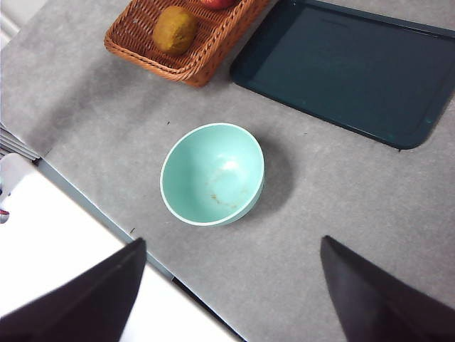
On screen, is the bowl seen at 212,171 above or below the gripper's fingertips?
above
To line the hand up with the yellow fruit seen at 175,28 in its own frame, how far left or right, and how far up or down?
left 8.1 centimeters / up 9.4 centimeters
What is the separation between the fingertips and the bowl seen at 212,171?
28.9 centimeters
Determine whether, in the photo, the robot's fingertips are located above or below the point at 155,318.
above
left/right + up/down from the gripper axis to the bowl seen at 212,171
left 2.7 centimeters / down 7.8 centimeters
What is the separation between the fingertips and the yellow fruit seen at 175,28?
41.1 centimeters
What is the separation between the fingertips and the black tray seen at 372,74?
34.6 centimeters
